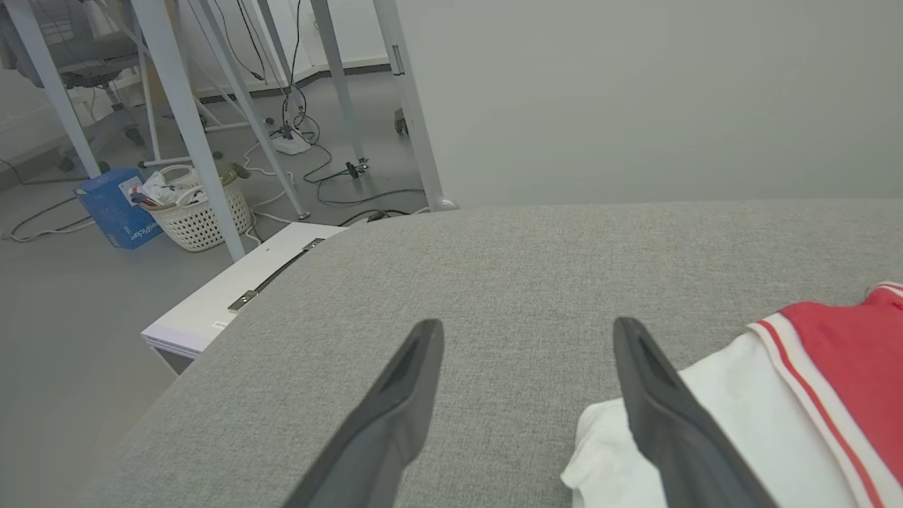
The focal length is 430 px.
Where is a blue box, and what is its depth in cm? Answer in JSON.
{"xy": [128, 226], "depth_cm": 124.6}
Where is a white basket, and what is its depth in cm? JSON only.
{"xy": [187, 221], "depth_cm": 112.7}
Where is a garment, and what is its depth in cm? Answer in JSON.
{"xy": [888, 402], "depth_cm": 17.0}
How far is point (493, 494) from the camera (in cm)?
17.3
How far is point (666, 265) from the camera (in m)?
0.27
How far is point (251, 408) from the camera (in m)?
0.23
